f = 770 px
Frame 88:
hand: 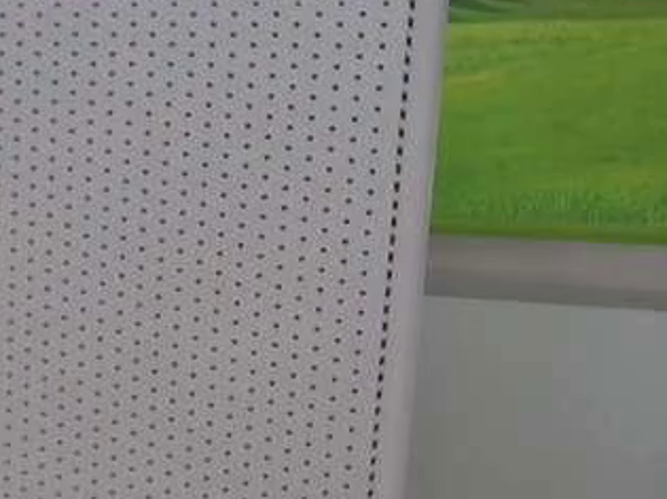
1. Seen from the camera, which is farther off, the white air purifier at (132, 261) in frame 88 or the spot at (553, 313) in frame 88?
I think the spot at (553, 313) in frame 88.
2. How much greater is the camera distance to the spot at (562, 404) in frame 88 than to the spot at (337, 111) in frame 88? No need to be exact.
It's 0.41 m deeper.
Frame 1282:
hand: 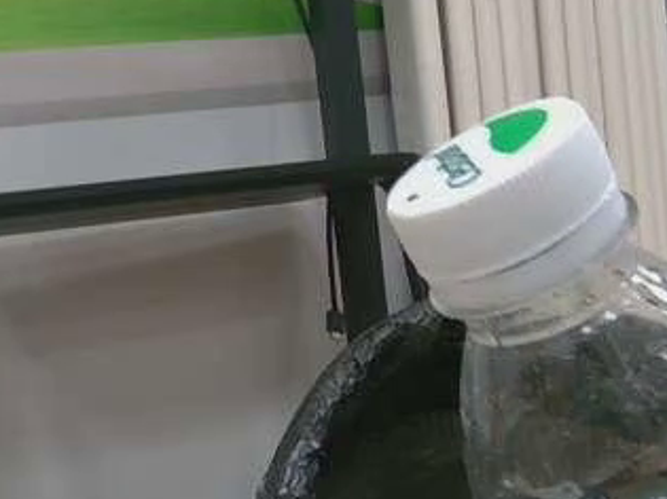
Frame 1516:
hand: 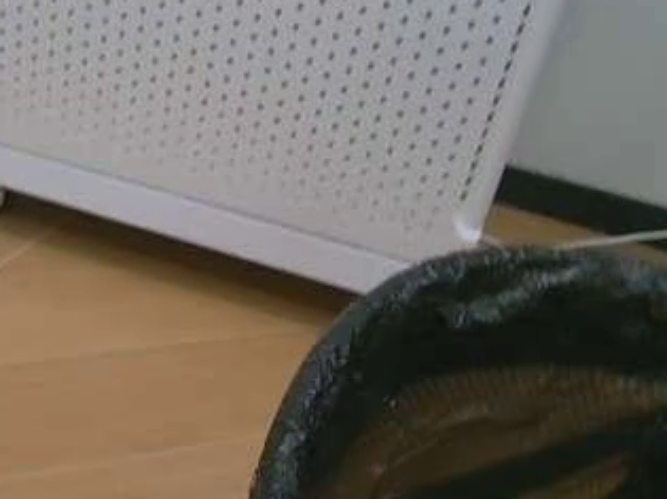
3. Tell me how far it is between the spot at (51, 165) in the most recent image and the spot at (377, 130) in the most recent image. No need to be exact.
I'd say 0.31 m.
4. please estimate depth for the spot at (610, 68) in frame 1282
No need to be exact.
0.97 m from the camera.
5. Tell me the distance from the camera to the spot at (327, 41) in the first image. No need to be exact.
Its depth is about 0.56 m.
